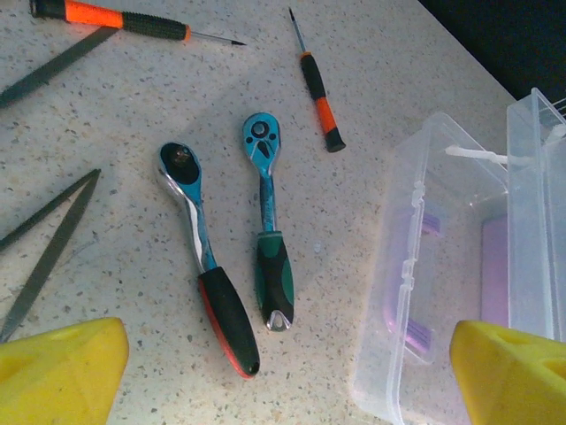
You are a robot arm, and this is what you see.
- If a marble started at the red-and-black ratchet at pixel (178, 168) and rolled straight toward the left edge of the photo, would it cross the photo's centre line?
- No
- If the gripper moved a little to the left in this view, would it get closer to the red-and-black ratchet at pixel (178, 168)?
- Yes
